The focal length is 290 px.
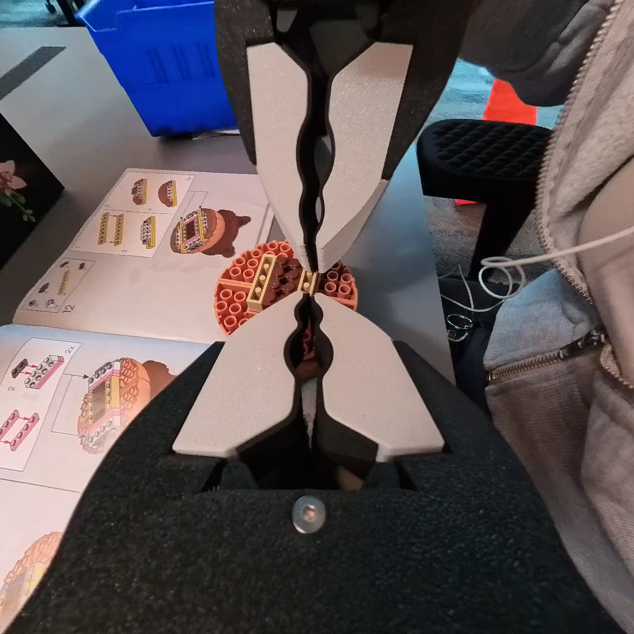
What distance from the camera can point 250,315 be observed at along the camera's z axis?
0.508 feet

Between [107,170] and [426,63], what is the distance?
1.148 feet

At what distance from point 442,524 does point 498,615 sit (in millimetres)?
11

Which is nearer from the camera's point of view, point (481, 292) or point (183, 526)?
point (183, 526)

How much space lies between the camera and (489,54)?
0.587 feet

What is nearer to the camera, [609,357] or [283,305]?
[283,305]

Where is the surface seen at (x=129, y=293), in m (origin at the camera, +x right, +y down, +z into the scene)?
(-0.151, -0.019, 0.225)

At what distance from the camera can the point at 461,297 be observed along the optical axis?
332mm

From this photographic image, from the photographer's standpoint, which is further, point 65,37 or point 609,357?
point 65,37

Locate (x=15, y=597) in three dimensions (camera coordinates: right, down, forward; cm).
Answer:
(-14.7, 13.6, 13.5)

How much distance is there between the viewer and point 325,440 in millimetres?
77

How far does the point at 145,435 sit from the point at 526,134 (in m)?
0.481

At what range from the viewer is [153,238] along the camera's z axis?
256 mm

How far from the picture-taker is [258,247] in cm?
17.6

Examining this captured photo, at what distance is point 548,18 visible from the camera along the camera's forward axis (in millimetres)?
159

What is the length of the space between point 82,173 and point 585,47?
43.4 centimetres

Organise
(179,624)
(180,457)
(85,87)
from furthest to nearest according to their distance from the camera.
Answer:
(85,87) → (180,457) → (179,624)

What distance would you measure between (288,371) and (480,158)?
369 millimetres

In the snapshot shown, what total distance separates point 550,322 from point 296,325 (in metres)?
0.189

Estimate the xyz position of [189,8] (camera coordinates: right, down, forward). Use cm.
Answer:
(-10.9, -26.1, 23.7)

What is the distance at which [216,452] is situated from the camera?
0.208ft

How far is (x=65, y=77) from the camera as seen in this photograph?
0.427 m

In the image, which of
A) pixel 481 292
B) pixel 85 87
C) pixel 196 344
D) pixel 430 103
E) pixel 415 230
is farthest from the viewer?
pixel 85 87
